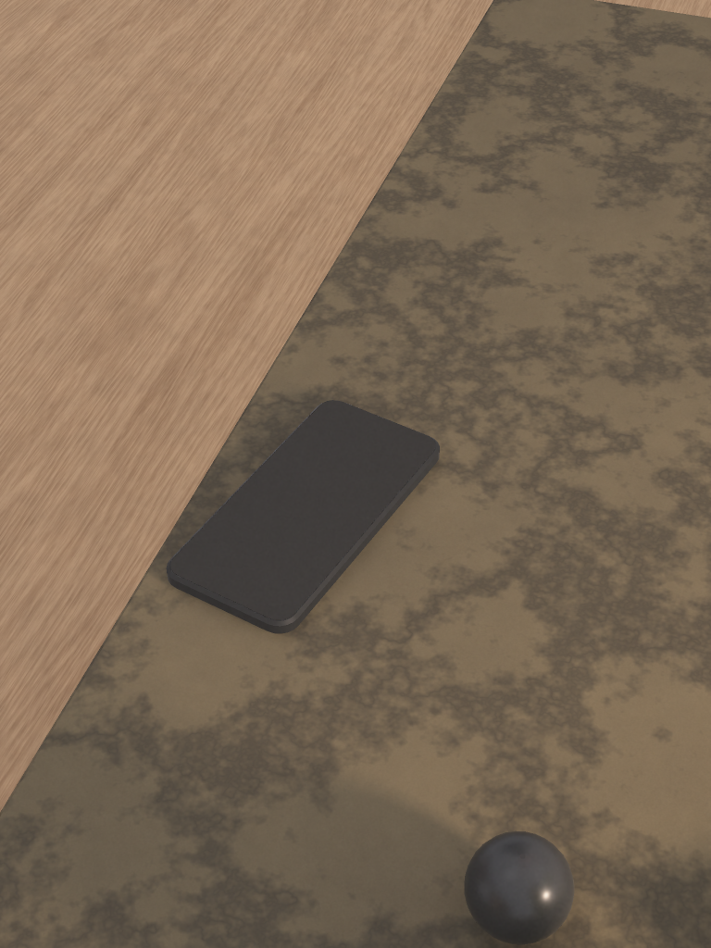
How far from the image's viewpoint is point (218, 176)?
2.596 meters

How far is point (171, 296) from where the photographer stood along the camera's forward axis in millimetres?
2361

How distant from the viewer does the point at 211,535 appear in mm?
730

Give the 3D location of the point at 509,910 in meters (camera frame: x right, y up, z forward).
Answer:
(0.054, -0.153, 0.562)

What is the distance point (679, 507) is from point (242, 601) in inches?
8.36

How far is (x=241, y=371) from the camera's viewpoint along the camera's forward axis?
2.234 m

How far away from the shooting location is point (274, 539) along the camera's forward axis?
0.728 m

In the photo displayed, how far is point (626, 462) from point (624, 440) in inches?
0.63

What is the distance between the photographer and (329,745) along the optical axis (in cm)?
65.3

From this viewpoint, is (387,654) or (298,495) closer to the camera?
(387,654)

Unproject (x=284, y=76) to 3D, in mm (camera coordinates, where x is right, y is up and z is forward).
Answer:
(-125, 702, 2829)

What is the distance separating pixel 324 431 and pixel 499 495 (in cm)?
9.1

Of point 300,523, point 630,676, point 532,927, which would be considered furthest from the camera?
point 300,523

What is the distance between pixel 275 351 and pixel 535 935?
1.741m

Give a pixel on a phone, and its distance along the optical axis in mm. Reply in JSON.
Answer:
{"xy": [303, 516], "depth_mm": 738}

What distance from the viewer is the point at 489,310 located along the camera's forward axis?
34.01 inches

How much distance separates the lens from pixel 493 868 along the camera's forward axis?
1.862 ft
